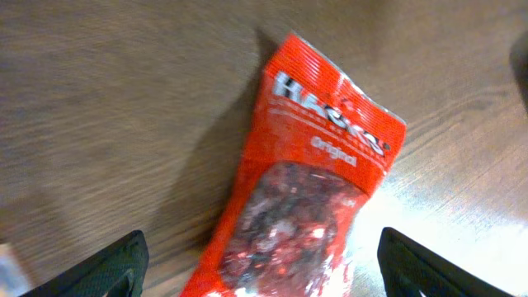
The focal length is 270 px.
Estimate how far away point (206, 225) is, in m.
0.158
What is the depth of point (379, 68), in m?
0.214
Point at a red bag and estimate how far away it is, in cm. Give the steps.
Pixel: (325, 140)
Endpoints: (240, 166), (357, 209)
Size in the image = √((357 - 240)² + (209 - 166)²) = 125 px
Physical size ≈ 7.0 cm
Depth = focal length × physical size / size in the image = 270 × 7.0 / 125 = 15.1 cm
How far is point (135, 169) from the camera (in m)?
0.138
